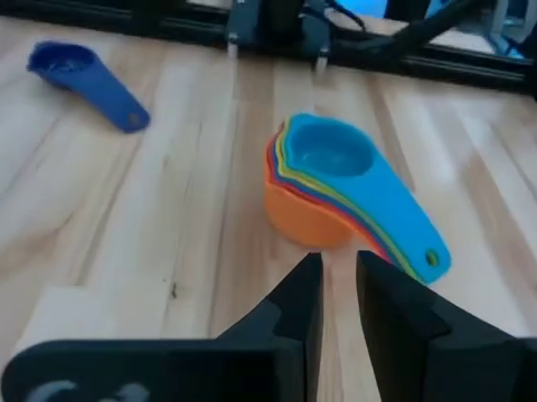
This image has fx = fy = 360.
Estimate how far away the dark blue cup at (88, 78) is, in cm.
32.3
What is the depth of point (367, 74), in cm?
45.0
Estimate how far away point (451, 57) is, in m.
0.486
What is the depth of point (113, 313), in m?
0.202
